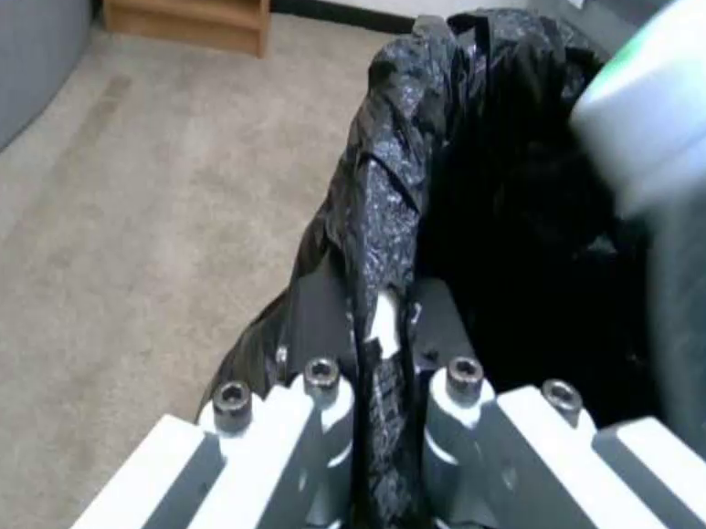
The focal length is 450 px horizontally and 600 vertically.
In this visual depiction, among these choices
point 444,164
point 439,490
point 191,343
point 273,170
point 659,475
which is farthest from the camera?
point 273,170

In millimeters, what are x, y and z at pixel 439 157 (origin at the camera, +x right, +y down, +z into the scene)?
(29, -27, 151)

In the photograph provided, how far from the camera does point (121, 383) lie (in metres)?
0.49

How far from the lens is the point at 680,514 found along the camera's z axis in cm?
6.6

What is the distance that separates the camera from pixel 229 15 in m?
1.12

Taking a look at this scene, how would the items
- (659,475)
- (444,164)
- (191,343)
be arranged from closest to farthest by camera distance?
(659,475)
(444,164)
(191,343)

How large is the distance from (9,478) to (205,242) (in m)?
0.34

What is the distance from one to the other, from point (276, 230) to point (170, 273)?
179 millimetres

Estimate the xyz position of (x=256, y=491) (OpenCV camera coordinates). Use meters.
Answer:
(-0.014, 0.025, 0.065)

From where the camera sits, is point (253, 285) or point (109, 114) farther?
point (109, 114)

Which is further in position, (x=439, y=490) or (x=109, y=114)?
(x=109, y=114)

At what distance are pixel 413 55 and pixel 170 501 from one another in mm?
124

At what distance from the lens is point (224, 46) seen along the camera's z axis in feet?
3.75

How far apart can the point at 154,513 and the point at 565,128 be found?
0.18 m

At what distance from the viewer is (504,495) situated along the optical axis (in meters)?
0.08

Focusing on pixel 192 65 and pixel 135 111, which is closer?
pixel 135 111

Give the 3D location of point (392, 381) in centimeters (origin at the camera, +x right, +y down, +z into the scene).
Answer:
(0.8, 1.9, 9.8)

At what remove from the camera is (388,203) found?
0.12 metres

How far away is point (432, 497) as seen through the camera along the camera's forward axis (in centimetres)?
9.1

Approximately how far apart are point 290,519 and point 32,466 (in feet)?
1.55

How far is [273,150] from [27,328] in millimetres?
496

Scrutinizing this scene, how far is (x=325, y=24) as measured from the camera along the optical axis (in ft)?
4.66

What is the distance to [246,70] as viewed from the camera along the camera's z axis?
1.09 m
